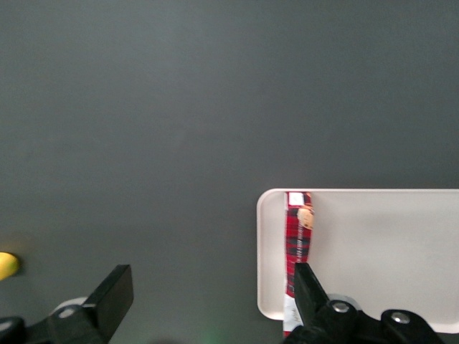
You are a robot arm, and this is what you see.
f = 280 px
Q1. From the tips of the fingers, how far is it to the tray at x=379, y=251? (Unit: cm) Round it.
A1. about 41 centimetres

Q2. Are the gripper fingertips closer than 50 centimetres to the red cookie box at x=297, y=240? Answer yes or no.
A2. yes

